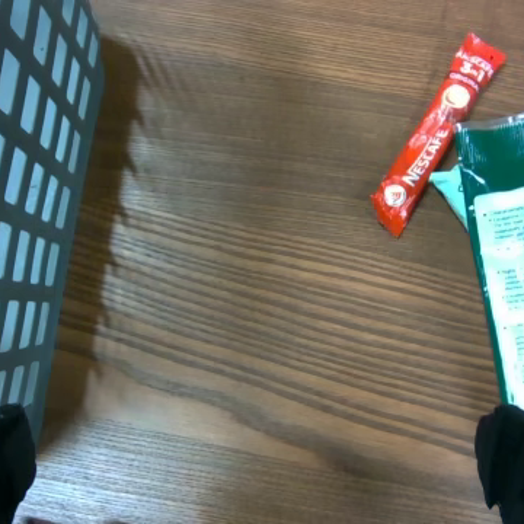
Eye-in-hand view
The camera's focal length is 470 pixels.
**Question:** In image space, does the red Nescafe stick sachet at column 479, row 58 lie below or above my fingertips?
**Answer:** Above.

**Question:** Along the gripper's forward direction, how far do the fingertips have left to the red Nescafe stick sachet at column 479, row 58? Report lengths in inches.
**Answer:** 11.6

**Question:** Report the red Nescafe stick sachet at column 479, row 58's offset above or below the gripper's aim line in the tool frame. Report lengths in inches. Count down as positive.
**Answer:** -2.2

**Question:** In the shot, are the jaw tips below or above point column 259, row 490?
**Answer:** Above.

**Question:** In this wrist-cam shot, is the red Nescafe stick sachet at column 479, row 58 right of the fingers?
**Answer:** Yes.

